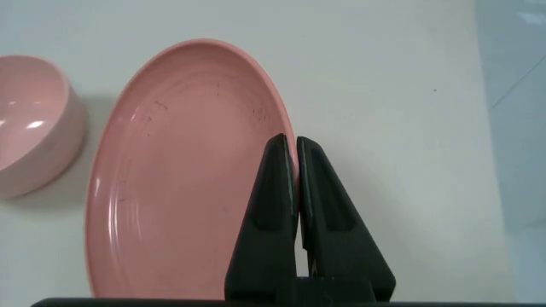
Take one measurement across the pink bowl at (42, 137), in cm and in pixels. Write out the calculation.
Actual size ≈ 12.8 cm
Opposite edges: (42, 60), (42, 185)
Size in the image = 185 - 60 = 125 px
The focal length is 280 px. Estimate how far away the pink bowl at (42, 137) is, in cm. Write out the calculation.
Depth = focal length × actual size / size in the image = 280 × 12.8 / 125 = 28.7 cm
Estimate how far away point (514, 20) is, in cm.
45.6
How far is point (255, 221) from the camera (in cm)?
9.0
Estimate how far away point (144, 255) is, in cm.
18.5
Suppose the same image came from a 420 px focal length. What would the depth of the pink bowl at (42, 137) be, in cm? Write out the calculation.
Depth = focal length × actual size / size in the image = 420 × 12.8 / 125 = 43.0 cm
